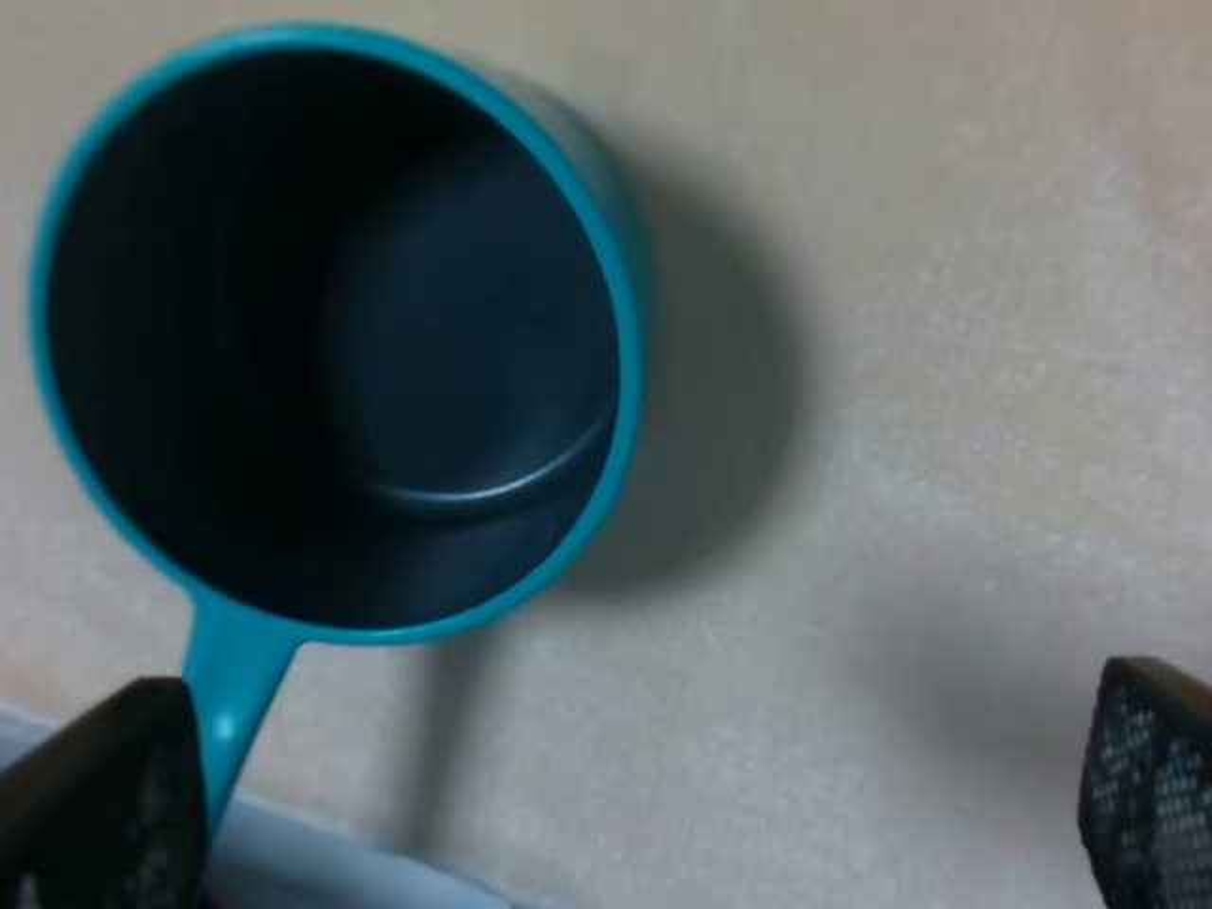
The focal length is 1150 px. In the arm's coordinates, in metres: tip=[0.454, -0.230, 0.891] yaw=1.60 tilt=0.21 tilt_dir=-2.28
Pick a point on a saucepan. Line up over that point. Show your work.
Saucepan: at (320, 322)
Where the gripper would land: (700, 423)
Gap right in the image ≈ -0.089 m
Gap up in the image ≈ 0.020 m
Image right, in the arm's axes = (cos(yaw), sin(yaw)) = (cos(1.60), sin(1.60)) = (-0.029, 1.000)
Image up, in the arm's axes = (-sin(yaw), cos(yaw)) = (-1.000, -0.029)
Move = gap right * image right + gap up * image up = -0.089 * (-0.029, 1.000) + 0.020 * (-1.000, -0.029) = (-0.017, -0.090) m
Target = tip + move = (0.454, -0.230) + (-0.017, -0.090) = (0.437, -0.320) m
Length of the move = sqrt((-0.017)^2 + (-0.090)^2) = 0.092 m
Already lined up (within 0.02 m)? 0.092 >= 0.02, so no
